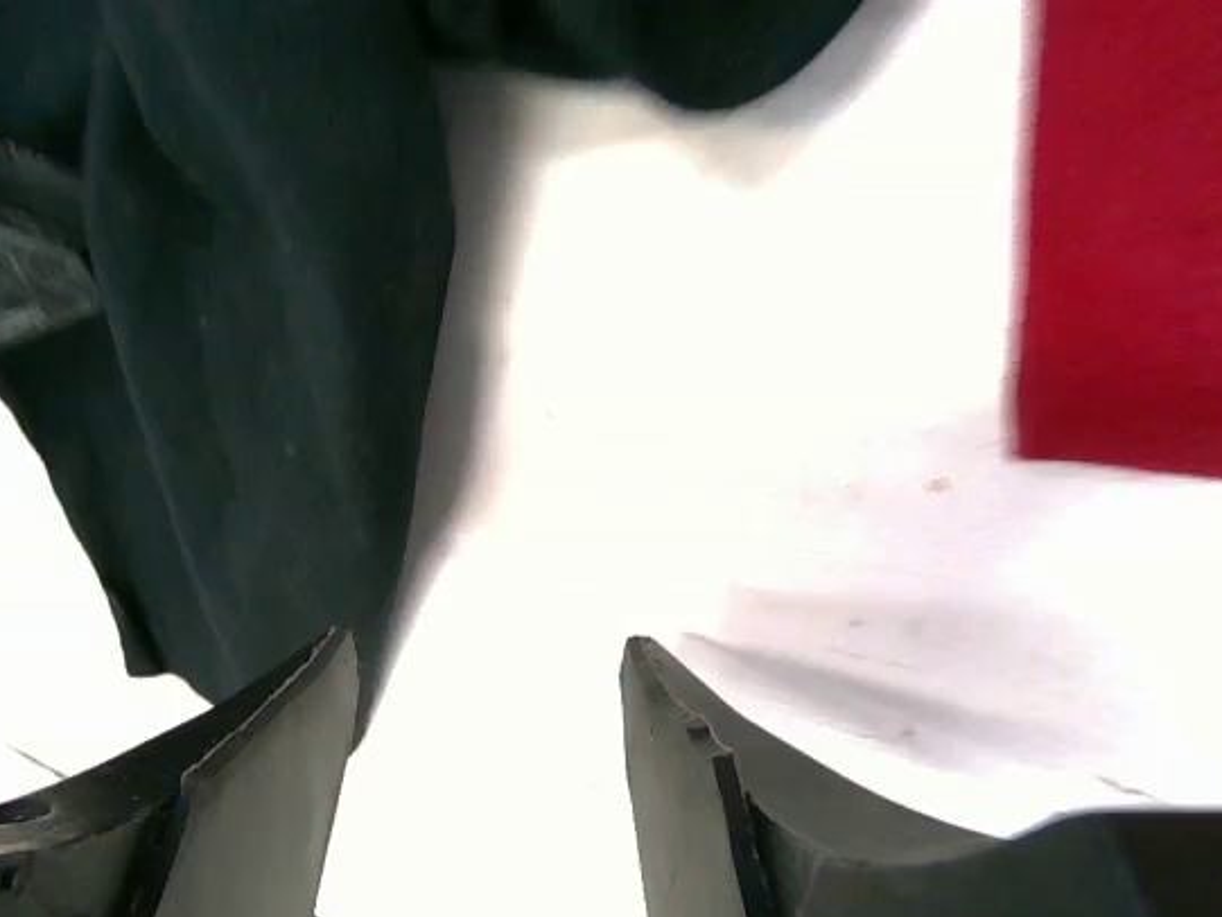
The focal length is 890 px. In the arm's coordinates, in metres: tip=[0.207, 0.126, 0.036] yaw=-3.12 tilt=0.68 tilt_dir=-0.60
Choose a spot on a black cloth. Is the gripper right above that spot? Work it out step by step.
Black cloth: pixel (220, 428)
Where the gripper would land: (563, 590)
Offset right in the image ≈ -0.070 m
Offset up in the image ≈ 0.024 m
Image right, in the arm's axes = (cos(yaw), sin(yaw)) = (cos(-3.12), sin(-3.12)) = (-1.000, -0.022)
Image up, in the arm's axes = (-sin(yaw), cos(yaw)) = (0.022, -1.000)
Move = offset right × image right + offset up × image up = -0.070 × (-1.000, -0.022) + 0.024 × (0.022, -1.000) = (0.071, -0.022) m
New position = tip + move = (0.207, 0.126) + (0.071, -0.022) = (0.278, 0.104) m
Distance to move = √(0.071² + (-0.022)²) = 0.074 m
Lined up (within 0.02 m)? 0.074 ≥ 0.02, so no
